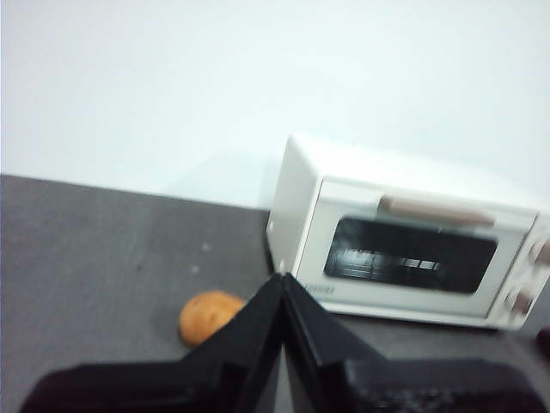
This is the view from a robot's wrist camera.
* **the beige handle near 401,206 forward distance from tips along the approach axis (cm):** 31
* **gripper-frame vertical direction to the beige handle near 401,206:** down
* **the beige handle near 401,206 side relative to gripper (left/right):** right
